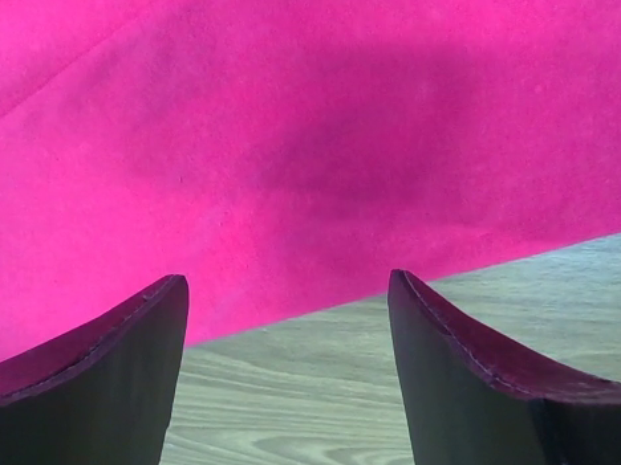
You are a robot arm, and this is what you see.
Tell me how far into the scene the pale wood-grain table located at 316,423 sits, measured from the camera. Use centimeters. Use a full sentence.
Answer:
The photo places the pale wood-grain table located at 316,423 at a depth of 24.4 cm.
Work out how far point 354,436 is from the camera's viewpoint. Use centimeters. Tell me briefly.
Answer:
Point 354,436 lies at roughly 24.3 cm from the camera.
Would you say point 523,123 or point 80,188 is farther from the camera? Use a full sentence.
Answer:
Between point 523,123 and point 80,188, the more distant from the lens is point 80,188.
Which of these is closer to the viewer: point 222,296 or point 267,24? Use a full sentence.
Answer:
Of point 222,296 and point 267,24, the lower depth value goes to point 267,24.
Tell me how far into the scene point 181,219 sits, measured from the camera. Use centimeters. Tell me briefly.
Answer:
The photo places point 181,219 at a depth of 19.8 cm.
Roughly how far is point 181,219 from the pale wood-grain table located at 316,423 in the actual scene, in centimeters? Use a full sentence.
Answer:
Point 181,219 and the pale wood-grain table located at 316,423 sit about 11.6 cm from each other.
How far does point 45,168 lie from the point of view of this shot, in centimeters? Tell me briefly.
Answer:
The camera depth at point 45,168 is 19.6 cm.
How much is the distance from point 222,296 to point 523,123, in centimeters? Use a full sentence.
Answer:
The segment joining point 222,296 and point 523,123 has a length of 12.9 cm.
